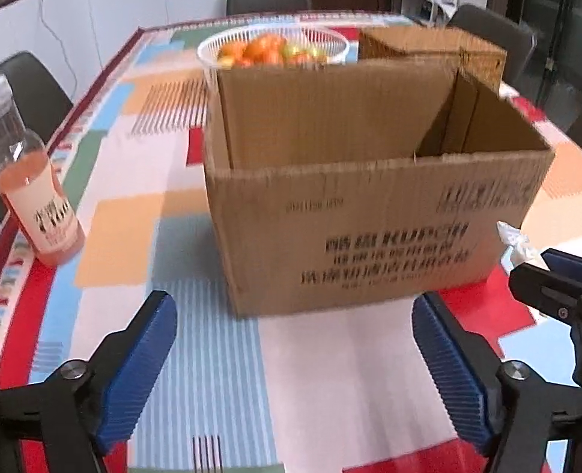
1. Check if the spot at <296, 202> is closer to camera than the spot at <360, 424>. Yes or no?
yes
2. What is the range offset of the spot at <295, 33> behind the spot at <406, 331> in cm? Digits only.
36.8
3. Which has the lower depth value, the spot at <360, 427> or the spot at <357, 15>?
spot at <360, 427>
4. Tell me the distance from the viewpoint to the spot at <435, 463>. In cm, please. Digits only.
20.9
